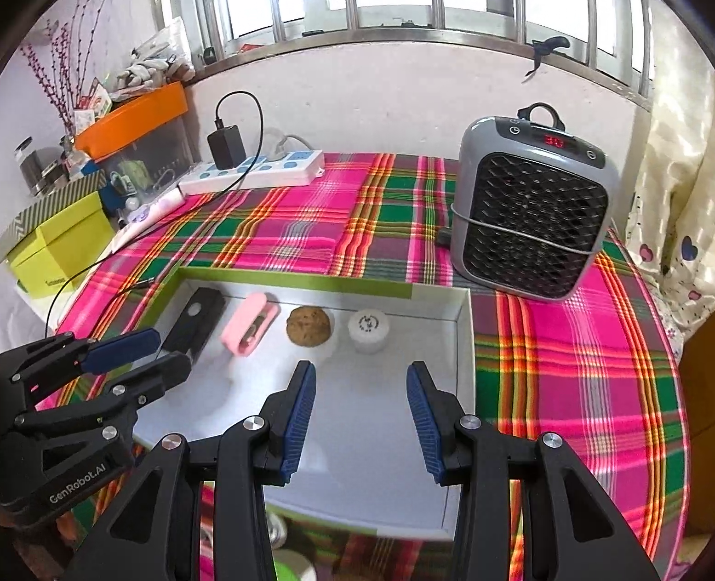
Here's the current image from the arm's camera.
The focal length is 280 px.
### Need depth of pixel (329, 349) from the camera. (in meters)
0.19 m.

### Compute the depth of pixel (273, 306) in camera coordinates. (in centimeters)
21 cm.

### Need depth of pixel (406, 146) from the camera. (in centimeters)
45 cm.

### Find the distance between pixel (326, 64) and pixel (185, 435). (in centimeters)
53 cm.

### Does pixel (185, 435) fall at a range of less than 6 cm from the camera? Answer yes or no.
No.

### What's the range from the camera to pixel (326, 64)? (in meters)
0.37 m.

